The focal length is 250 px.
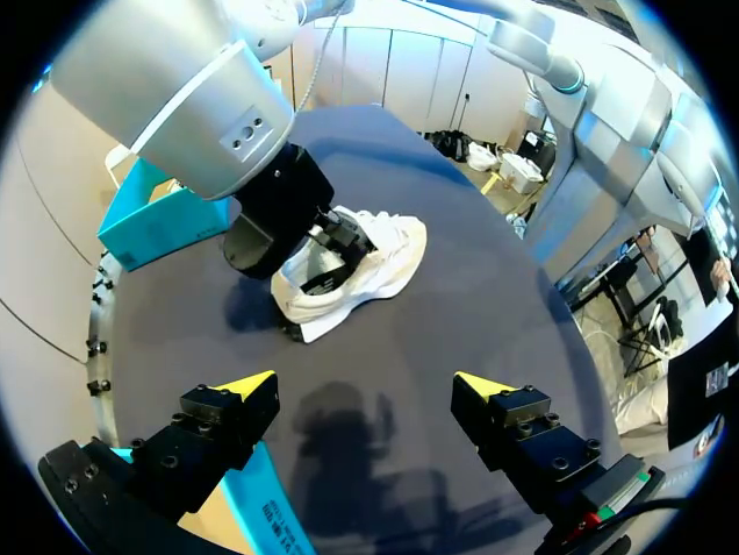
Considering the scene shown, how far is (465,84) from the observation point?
172.9cm

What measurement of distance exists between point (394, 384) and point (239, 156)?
1.072 ft

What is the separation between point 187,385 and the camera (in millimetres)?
283

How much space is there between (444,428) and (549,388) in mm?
224

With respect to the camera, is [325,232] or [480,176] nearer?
[325,232]

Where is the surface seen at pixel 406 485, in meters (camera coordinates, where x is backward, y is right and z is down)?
(-0.244, 0.051, 0.284)

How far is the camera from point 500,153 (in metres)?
2.334

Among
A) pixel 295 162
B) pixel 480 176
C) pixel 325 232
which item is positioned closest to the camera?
pixel 295 162

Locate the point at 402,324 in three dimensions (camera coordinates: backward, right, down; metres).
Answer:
(-0.379, 0.052, 0.073)

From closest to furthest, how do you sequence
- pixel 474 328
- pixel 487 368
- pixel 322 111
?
pixel 487 368 → pixel 474 328 → pixel 322 111

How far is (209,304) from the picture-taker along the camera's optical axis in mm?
364

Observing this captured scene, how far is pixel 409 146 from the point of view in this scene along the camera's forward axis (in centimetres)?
70.7

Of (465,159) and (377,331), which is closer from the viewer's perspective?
(377,331)

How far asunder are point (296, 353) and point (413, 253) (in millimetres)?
232

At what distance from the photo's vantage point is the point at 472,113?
202.5 centimetres

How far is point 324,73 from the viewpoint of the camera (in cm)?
152.6

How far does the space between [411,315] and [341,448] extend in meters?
0.230

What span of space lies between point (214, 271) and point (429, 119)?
2.491 m

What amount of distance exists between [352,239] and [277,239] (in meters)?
0.067

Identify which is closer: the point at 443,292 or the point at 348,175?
the point at 443,292

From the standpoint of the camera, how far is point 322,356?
341mm

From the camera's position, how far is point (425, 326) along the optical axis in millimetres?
381

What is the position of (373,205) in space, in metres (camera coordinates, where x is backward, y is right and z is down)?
(-0.524, 0.009, -0.158)
